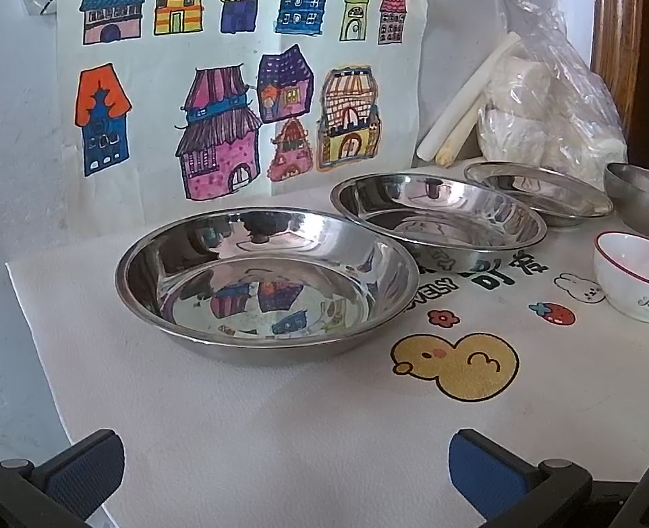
From the camera's viewpoint, the farther of pixel <267, 229> and pixel <514, 92> is pixel <514, 92>.
The camera is separated from pixel <148, 173> by 384 millimeters.
Of the two, pixel <552, 107> and pixel <21, 240>, the one nearest the camera is pixel <21, 240>.
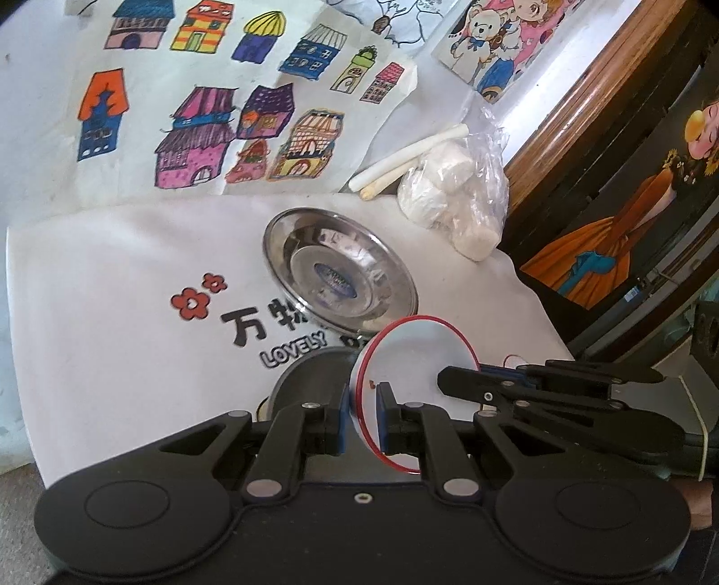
From the camera's viewpoint, the farther of pixel <379, 407> and pixel <520, 191> is pixel <520, 191>.
The camera is separated from pixel <303, 115> by 322 millimeters.
Of the two, pixel <263, 414> and pixel <316, 326>, the one nearest the camera is pixel <263, 414>.
